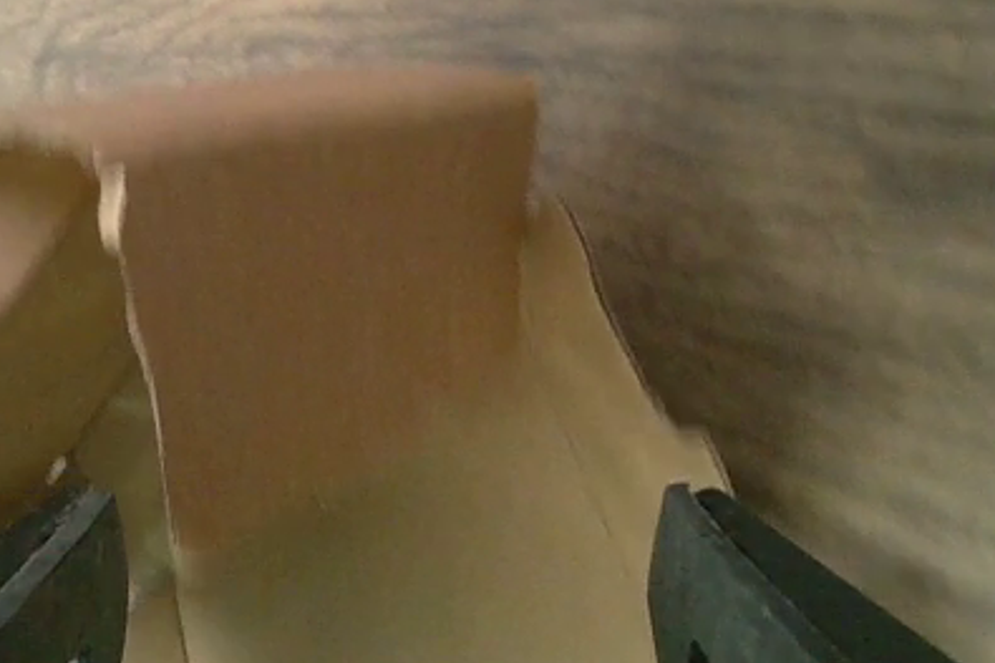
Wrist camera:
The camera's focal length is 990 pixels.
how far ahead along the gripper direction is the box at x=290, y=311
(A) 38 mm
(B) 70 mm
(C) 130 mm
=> A
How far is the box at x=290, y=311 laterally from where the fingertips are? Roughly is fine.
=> left 13 mm
